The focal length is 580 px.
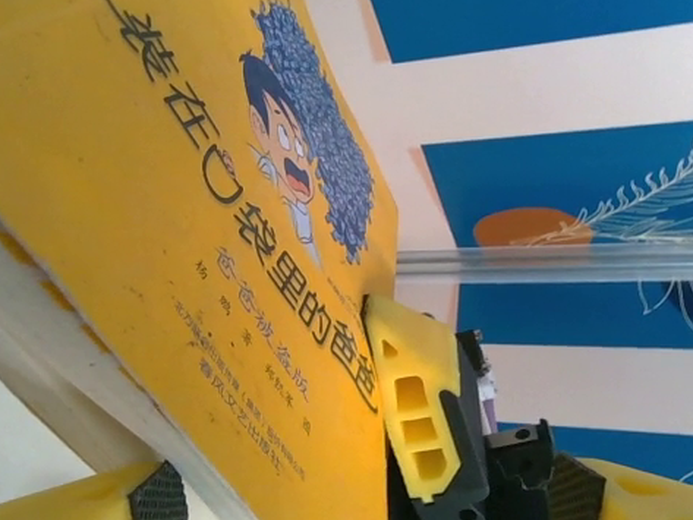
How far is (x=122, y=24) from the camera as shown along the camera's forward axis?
100 millimetres

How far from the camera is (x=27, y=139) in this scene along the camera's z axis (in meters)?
0.073

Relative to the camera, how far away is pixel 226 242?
0.114m

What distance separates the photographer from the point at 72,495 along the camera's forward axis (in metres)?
0.077

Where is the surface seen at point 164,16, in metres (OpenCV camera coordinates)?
(-0.036, -0.048, 0.115)

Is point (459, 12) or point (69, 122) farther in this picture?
point (459, 12)

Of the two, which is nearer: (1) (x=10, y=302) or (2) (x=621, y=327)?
(1) (x=10, y=302)

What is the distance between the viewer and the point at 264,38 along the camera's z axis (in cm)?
16.8

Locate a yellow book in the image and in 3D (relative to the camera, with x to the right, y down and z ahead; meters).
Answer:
[107, 186], at (-0.035, -0.011, 0.085)

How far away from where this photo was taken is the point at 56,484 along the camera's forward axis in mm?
306

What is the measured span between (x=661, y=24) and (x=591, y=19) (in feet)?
0.188

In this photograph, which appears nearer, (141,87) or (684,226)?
(141,87)

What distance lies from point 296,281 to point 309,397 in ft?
0.091

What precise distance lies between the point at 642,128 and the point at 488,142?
0.156m

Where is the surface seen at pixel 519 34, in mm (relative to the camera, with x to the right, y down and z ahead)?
(152, -198, 505)

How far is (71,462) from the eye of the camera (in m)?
0.316

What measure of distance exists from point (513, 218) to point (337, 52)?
0.355 meters

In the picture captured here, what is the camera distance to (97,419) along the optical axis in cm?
9.1
